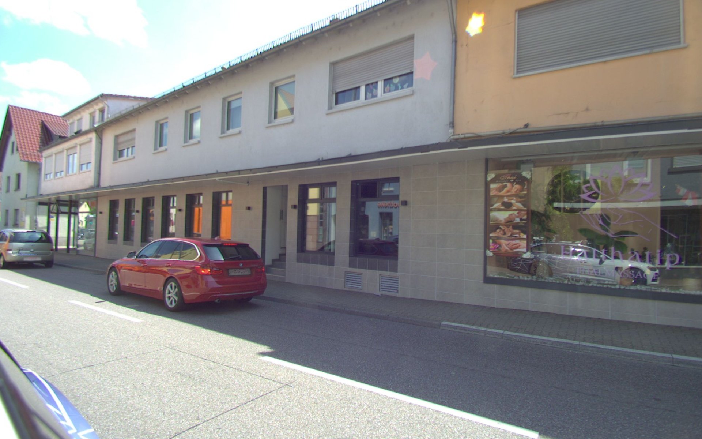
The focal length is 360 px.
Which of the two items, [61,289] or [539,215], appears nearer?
[539,215]

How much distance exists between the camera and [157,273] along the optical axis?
289 inches

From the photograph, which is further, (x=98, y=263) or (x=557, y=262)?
(x=98, y=263)

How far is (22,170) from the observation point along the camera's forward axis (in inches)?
1176

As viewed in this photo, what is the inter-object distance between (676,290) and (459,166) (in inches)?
159

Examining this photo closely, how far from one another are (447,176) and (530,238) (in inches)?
79.6

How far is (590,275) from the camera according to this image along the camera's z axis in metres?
6.70

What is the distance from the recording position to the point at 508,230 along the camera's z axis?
23.0 feet

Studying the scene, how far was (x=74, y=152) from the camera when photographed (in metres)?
21.8

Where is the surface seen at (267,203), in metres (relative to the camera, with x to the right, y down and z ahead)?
(-2.46, -0.45, 11.52)

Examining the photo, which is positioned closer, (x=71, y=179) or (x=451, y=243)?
(x=451, y=243)

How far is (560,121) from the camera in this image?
21.9 feet

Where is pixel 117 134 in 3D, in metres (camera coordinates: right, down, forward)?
(-11.58, -4.13, 18.56)

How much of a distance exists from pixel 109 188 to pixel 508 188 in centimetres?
1938

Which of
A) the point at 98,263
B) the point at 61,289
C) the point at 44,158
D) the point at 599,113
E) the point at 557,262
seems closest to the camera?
the point at 599,113

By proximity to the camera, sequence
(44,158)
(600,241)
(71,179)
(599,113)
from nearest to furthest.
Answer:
(599,113) < (600,241) < (71,179) < (44,158)

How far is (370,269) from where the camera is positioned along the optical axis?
8.79m

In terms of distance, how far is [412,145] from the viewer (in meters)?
6.82

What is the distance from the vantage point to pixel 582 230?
673 cm

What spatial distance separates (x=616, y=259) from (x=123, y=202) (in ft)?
63.5

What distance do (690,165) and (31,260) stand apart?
844 inches

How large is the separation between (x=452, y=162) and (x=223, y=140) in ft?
27.7

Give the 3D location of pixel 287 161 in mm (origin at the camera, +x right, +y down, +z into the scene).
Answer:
(-1729, -1618, 10777)
